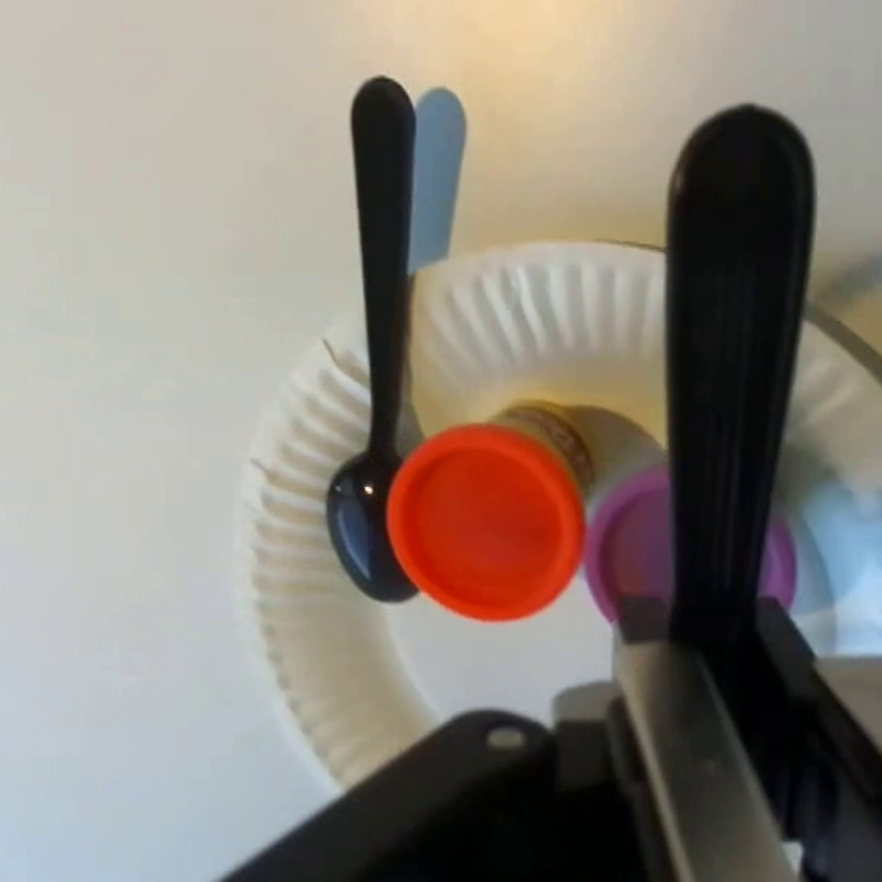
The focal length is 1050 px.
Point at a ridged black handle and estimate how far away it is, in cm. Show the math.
Location: (384, 105)
Edges: (383, 78), (383, 451)
Span in pixels = 451 - 78 = 373 px
Real span: about 10.2 cm
Depth = focal length * real span / span in pixels = 1050 * 10.2 / 373 = 28.7 cm
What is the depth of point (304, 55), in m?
0.283
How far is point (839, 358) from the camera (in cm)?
26.1
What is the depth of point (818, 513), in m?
0.290
